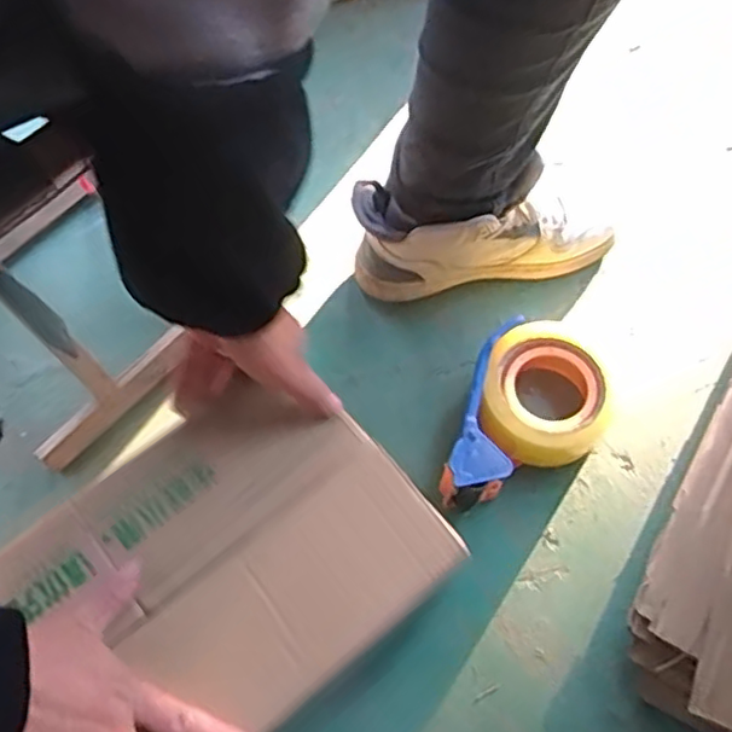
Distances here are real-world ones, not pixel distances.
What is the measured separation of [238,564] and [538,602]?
9.00 inches

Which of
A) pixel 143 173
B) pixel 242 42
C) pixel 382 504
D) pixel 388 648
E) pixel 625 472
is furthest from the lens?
pixel 625 472

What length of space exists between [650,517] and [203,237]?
40.0 cm

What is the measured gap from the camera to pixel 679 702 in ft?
1.653

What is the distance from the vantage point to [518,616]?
0.544 meters

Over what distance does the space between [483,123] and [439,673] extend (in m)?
0.377

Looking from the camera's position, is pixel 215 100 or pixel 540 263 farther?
pixel 540 263

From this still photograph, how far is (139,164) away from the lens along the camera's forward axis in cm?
35.6

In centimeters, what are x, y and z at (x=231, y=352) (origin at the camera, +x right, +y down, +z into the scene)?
(-7.9, -0.8, 44.0)

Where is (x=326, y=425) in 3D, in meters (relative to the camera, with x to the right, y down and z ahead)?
(-0.026, 0.039, 0.493)

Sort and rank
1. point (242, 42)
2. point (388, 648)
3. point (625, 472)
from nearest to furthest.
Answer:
point (242, 42) → point (388, 648) → point (625, 472)

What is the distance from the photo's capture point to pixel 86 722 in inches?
15.42

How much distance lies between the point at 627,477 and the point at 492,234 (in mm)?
217

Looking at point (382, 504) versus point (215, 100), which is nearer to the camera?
point (215, 100)

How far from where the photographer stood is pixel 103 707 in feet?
1.311

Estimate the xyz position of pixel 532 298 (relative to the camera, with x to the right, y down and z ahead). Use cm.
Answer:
(14.7, -5.9, 66.2)

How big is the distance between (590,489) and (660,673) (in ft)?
0.450

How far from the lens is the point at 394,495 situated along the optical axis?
0.475 metres

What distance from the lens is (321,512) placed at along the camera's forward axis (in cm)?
47.2

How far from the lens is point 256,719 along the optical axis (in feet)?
1.402

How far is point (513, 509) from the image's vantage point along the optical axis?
576 mm

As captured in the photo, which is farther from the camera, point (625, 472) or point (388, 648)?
point (625, 472)

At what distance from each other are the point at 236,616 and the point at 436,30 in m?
0.374
